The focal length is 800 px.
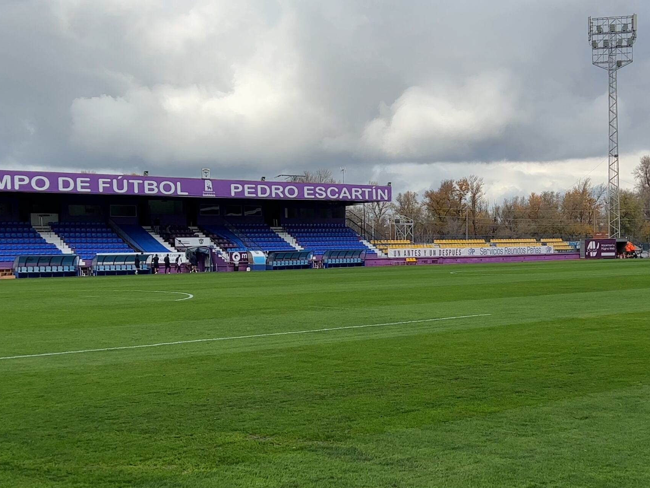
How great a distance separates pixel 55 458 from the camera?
524 centimetres

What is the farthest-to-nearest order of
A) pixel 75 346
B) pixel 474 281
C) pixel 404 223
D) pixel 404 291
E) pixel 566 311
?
pixel 404 223 → pixel 474 281 → pixel 404 291 → pixel 566 311 → pixel 75 346

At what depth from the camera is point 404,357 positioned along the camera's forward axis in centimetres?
987

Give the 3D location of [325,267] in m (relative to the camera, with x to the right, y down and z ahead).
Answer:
(0.05, 1.61, 54.05)

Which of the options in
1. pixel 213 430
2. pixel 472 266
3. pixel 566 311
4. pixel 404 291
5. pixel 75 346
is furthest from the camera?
pixel 472 266

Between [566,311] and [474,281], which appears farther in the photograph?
[474,281]

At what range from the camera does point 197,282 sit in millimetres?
32747

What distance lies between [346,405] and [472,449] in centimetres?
168

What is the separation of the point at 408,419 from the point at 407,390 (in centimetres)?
125

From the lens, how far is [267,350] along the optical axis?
10.6 m

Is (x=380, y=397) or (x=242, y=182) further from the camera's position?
(x=242, y=182)

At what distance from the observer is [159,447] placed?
5.53 meters

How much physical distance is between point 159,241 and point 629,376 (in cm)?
4825

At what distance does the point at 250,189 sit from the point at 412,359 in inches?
1964

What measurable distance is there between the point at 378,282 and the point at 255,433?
23601mm

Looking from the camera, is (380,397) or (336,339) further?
(336,339)

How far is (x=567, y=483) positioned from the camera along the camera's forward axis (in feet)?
15.7

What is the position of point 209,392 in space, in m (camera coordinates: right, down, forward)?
(-1.11, 1.42, 7.59)

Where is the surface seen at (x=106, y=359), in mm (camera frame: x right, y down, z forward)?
(-2701, 1429, 9763)

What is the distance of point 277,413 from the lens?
6.65 metres

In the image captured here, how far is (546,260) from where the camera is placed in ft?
226

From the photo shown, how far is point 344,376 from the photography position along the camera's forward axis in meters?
8.45

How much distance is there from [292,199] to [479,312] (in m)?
46.1
